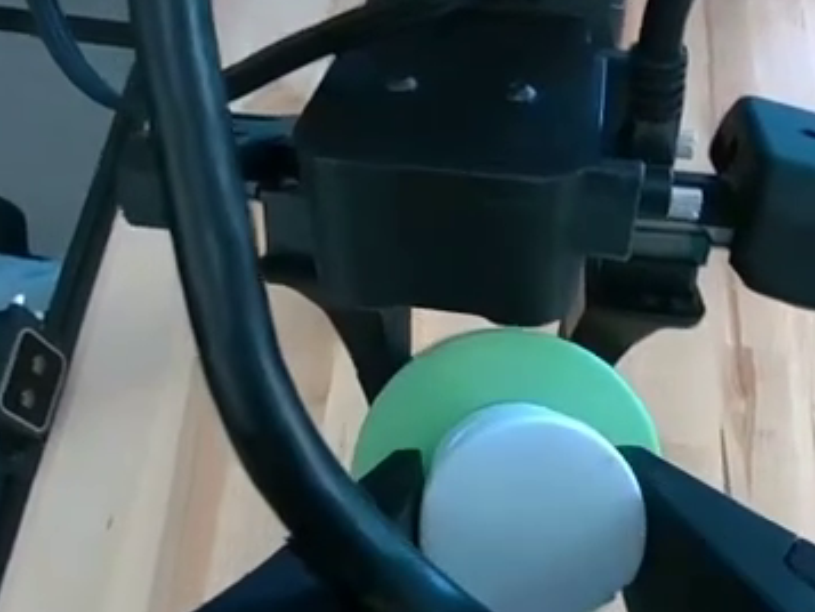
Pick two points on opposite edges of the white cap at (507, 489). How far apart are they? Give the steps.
Physical span ≈ 2.8 cm
Edges: (446, 436), (620, 588)
Span in the image = √((620 − 446)² + (588 − 436)²) = 231 px
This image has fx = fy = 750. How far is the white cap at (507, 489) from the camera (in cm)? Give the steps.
Distance = focal length × physical span / span in the image = 750 × 2.8 / 231 = 9.1 cm
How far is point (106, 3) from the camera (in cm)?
154.2
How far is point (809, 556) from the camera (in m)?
0.072
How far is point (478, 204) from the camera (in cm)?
11.4
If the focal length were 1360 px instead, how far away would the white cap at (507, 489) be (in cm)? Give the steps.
Distance = focal length × physical span / span in the image = 1360 × 2.8 / 231 = 16.5 cm
